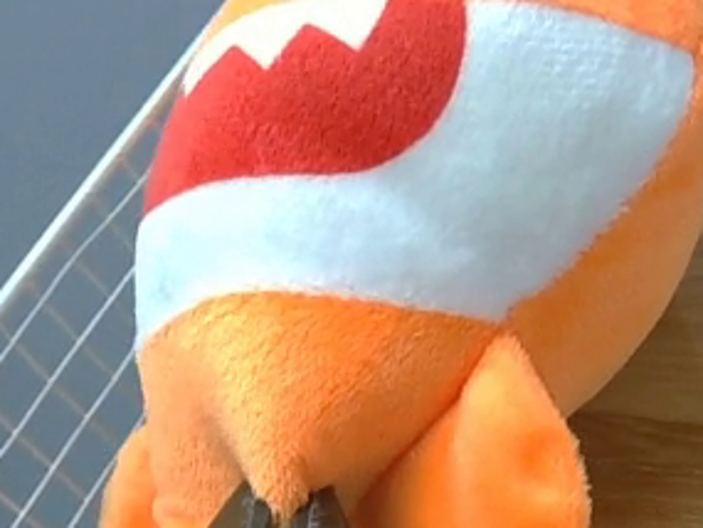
the big orange shark @ (x=425, y=169) range from camera (cm) = 14.7
the point at (x=442, y=136) camera distance (cm) = 14.8
z offset the point at (x=686, y=371) from the point at (x=558, y=87) (cm) = 4.5
the point at (x=307, y=18) depth from viewpoint (cm) = 15.7
farther from lens, the point at (x=28, y=90) or the point at (x=627, y=107) = point at (x=28, y=90)
the point at (x=415, y=329) camera distance (cm) = 14.2
the big orange shark @ (x=425, y=169) ↔ the point at (x=558, y=87) distance (cm) = 2.5
